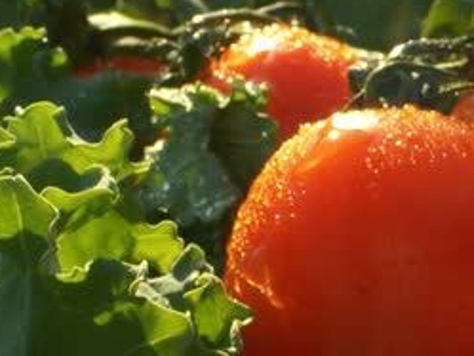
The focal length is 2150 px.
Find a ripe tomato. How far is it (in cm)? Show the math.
Location: (290, 73)
Edge pixels: (219, 58), (351, 90)
Apparent span = sqrt((351 - 219)^2 + (90 - 58)^2) = 136 px
Real span: about 3.9 cm
Distance from the camera = focal length * real span / apparent span = 2150 * 3.9 / 136 = 61.7 cm
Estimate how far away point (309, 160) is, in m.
0.496
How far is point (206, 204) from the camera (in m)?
0.543
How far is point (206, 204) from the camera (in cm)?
54.3
